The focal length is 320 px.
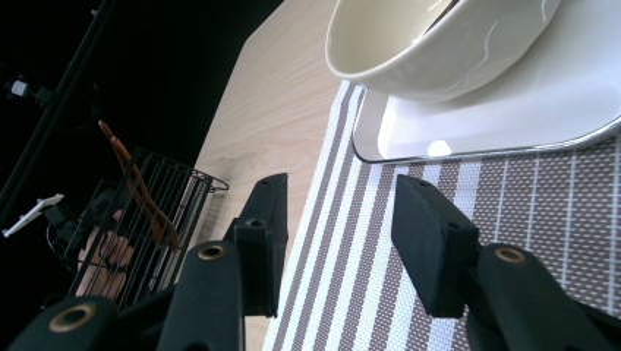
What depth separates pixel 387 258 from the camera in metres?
0.183

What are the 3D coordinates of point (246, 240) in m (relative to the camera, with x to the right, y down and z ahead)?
(-0.014, 0.015, 0.071)

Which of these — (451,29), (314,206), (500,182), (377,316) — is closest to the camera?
(451,29)

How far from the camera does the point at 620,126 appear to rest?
114 mm

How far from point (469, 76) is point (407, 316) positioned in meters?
0.119

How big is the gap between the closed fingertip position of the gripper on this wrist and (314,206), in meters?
0.154

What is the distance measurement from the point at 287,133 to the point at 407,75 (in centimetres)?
23.7

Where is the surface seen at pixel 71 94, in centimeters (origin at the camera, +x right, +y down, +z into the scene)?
(-77.1, -26.1, 101.8)

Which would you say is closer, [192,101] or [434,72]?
[434,72]

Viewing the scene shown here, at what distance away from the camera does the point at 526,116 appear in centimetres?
14.6

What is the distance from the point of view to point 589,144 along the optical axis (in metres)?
0.120

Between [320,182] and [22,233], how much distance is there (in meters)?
1.124

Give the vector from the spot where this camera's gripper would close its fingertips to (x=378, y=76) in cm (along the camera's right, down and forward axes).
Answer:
(2.2, -5.1, 3.0)

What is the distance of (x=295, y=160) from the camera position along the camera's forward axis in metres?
0.326

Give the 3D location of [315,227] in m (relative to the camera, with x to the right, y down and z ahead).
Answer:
(0.004, 0.041, 0.253)

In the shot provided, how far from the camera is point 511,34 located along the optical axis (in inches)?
5.16

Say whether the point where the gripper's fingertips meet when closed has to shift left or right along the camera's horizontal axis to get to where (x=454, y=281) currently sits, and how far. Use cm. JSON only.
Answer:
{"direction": "right", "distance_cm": 2.4}

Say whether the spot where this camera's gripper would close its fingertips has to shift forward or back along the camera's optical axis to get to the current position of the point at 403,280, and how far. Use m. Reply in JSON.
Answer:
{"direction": "forward", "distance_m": 0.057}

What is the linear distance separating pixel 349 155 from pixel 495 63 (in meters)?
0.126

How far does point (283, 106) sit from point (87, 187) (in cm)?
98.9

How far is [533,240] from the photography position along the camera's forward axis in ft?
0.416

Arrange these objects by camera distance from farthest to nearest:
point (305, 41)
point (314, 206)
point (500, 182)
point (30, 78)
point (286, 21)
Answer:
point (30, 78) → point (286, 21) → point (305, 41) → point (314, 206) → point (500, 182)

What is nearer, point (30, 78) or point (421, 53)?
point (421, 53)

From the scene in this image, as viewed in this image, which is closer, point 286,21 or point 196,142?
point 286,21

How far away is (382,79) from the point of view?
0.476 feet

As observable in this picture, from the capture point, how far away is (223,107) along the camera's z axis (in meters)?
0.702

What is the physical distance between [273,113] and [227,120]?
0.224 m
